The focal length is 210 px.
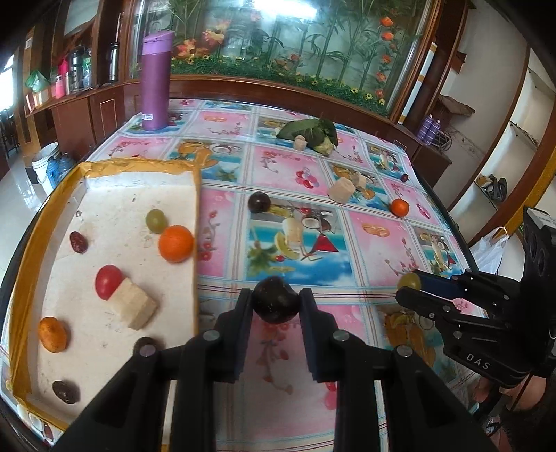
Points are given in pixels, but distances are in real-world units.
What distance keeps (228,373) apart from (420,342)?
244 millimetres

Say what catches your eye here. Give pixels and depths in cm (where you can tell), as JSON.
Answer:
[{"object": "shared tablecloth", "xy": [295, 167], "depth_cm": 35.1}, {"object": "tray", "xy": [55, 197]}]

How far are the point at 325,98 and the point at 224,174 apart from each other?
1.097 metres

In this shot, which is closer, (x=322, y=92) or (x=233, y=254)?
(x=233, y=254)

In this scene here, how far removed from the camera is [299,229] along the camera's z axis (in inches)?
10.20

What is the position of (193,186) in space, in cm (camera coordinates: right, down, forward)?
(-10.6, -6.9, 25.9)

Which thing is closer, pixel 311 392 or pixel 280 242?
pixel 311 392

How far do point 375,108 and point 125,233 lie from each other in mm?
1498

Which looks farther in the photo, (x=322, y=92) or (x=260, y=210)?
(x=322, y=92)

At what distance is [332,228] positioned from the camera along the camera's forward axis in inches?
10.77

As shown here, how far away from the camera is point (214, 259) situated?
20.7 centimetres

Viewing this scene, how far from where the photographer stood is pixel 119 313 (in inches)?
4.65

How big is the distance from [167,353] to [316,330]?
0.061 meters

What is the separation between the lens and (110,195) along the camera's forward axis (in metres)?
0.216

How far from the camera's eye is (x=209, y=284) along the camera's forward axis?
189 mm

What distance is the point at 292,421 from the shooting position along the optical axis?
12.4cm

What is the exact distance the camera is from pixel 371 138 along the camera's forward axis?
523mm

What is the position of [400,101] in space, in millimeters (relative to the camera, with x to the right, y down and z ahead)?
(834, -914, 1007)
